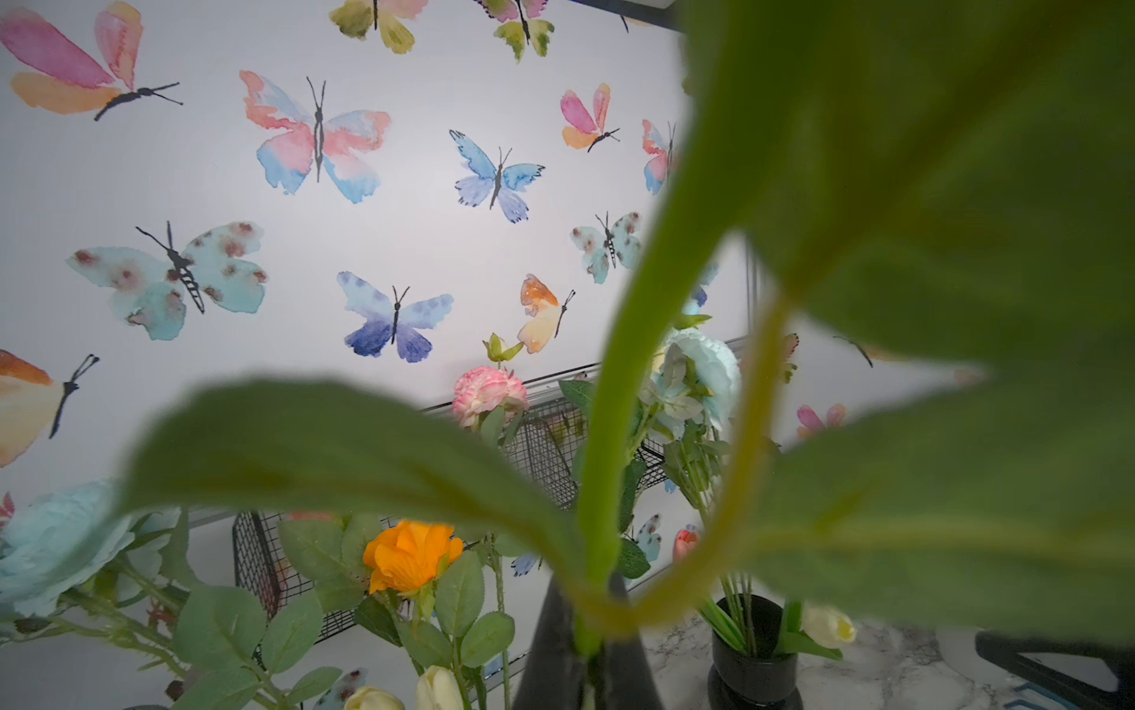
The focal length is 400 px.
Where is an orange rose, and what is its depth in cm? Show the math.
Position in the image: (404, 555)
Endpoints: (390, 528), (427, 583)
Size in the image = √((427 - 390)² + (583 - 528)²) = 66 px
Physical size ≈ 5.1 cm
Distance = focal length × physical size / size in the image = 400 × 5.1 / 66 = 30.9 cm
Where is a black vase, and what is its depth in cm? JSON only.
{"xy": [751, 681], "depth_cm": 42.7}
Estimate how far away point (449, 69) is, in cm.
51.8
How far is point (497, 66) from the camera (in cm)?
55.1
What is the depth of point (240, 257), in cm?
42.9
